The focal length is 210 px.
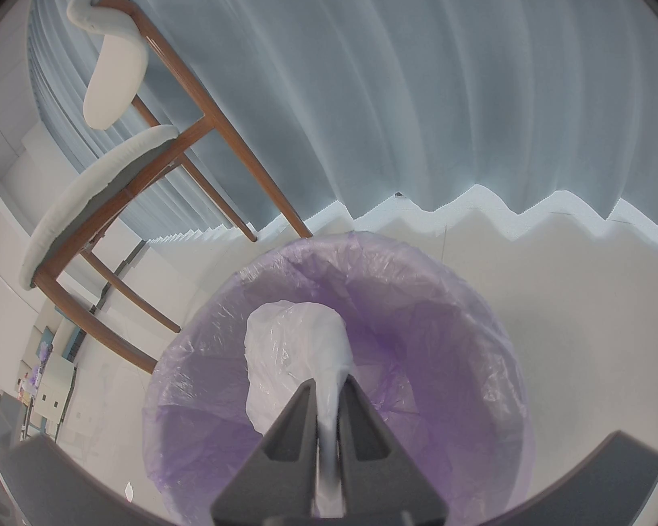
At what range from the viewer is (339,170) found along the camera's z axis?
1.506 feet

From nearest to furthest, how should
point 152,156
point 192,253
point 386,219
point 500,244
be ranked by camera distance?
1. point 152,156
2. point 500,244
3. point 386,219
4. point 192,253

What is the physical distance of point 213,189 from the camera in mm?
592

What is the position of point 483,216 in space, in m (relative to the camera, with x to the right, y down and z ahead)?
(0.336, -0.105, 0.388)

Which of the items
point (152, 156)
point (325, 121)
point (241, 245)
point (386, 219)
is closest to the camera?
point (152, 156)

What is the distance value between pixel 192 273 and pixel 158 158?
2.088ft

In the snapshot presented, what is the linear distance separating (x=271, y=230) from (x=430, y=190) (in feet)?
1.674

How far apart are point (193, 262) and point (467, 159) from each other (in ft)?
3.564

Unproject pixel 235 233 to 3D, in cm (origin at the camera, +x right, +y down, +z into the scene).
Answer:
(-40.1, -12.9, 84.5)

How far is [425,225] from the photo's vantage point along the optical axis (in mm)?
434

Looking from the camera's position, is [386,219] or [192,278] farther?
[192,278]

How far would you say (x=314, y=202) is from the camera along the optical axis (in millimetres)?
607

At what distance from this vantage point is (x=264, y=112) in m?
0.427

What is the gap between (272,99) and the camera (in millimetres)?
407

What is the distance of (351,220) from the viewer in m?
0.539

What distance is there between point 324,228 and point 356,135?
25.0 centimetres

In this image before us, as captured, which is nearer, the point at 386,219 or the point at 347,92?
the point at 347,92

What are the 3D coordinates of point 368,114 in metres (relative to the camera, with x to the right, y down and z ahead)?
(0.080, -0.310, 0.378)

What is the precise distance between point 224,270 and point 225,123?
505mm

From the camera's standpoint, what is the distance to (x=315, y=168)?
534mm

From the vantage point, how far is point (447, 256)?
364 millimetres

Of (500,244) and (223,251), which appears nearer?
(500,244)

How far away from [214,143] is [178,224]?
3.096ft
